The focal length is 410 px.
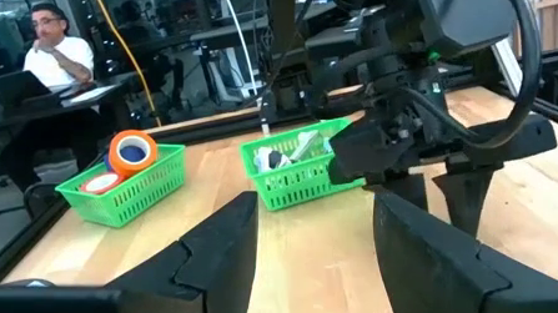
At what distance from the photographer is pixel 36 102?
2.316 metres

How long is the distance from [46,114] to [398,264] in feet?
8.046

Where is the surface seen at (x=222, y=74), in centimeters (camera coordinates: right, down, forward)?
(-39.4, -57.8, 280.8)

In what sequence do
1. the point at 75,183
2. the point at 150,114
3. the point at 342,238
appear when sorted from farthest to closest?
the point at 150,114, the point at 75,183, the point at 342,238

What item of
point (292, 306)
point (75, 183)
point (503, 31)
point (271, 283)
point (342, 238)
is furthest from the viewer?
point (75, 183)

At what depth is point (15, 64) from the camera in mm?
3221

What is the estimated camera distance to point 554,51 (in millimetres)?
747

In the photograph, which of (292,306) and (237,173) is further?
(237,173)

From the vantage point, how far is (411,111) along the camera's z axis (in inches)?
12.09

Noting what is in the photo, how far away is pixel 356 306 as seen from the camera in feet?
1.083

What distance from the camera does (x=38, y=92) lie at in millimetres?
2356

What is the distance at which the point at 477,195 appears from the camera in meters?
0.320

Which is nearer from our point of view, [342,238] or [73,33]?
[342,238]

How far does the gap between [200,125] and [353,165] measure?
0.584 metres

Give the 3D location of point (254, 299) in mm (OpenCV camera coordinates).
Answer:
(-22, 126, 360)

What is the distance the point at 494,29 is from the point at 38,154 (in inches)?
122.08

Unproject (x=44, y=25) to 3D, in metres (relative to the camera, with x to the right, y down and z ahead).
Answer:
(-1.498, -0.836, 2.516)

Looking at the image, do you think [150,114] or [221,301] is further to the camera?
[150,114]

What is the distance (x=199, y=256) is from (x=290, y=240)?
369mm

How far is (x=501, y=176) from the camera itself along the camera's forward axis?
1.499 feet

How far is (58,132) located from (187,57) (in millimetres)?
1059

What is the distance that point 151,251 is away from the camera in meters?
0.469

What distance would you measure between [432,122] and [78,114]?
267.9 centimetres
